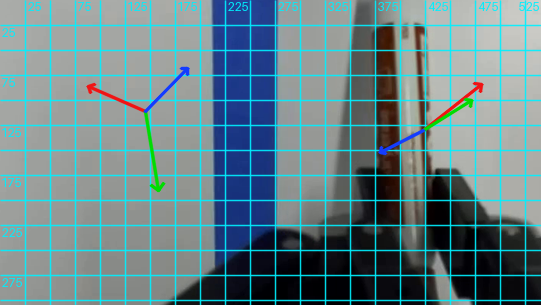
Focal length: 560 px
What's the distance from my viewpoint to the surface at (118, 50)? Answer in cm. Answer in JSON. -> {"value_cm": 20.9}
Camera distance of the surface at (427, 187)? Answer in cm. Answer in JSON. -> {"value_cm": 16.1}
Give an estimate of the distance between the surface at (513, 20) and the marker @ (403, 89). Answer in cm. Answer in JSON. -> {"value_cm": 5.8}
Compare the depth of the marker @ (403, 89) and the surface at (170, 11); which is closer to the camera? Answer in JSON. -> {"value": "marker @ (403, 89)"}
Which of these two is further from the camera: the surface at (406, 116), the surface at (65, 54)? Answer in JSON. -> {"value": "surface at (65, 54)"}
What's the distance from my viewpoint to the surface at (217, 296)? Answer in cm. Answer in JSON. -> {"value_cm": 10.3}
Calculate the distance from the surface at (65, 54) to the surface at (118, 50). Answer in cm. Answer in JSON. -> {"value_cm": 2.0}
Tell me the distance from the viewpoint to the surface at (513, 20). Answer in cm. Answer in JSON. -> {"value_cm": 19.0}
